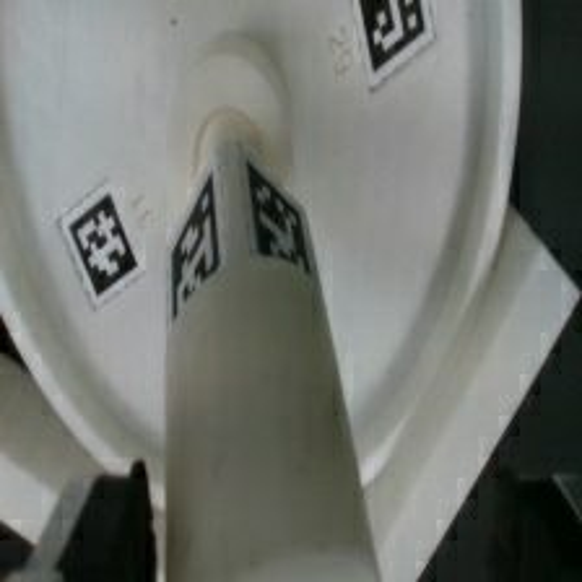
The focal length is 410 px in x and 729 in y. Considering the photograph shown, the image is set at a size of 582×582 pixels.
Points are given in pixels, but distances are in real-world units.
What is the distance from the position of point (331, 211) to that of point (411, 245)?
0.115 feet

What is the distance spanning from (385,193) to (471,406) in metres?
0.06

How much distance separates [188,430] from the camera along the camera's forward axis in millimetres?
85

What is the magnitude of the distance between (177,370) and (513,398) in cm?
13.5

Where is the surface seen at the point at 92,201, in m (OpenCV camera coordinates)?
(-0.081, -0.019, 0.165)

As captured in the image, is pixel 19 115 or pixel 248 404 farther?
pixel 19 115

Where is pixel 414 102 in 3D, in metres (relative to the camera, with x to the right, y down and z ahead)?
(0.045, -0.039, 0.157)

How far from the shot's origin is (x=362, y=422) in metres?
0.19

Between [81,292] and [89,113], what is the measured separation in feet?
0.15

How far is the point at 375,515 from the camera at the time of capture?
0.626ft

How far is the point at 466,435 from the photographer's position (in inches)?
6.64

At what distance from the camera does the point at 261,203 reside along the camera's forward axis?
109 mm

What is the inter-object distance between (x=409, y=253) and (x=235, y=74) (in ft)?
0.27

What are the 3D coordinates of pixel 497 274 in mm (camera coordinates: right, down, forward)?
(80, -3, 163)

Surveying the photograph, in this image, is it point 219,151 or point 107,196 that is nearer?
point 219,151

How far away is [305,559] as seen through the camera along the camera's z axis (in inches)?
2.75

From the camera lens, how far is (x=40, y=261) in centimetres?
17.1

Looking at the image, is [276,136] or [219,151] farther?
[276,136]

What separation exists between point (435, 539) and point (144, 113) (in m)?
0.16

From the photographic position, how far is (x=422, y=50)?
0.498ft

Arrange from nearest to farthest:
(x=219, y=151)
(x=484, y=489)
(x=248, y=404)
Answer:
1. (x=248, y=404)
2. (x=219, y=151)
3. (x=484, y=489)

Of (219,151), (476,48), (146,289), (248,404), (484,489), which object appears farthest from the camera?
(484,489)

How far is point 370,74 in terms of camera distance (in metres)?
0.15
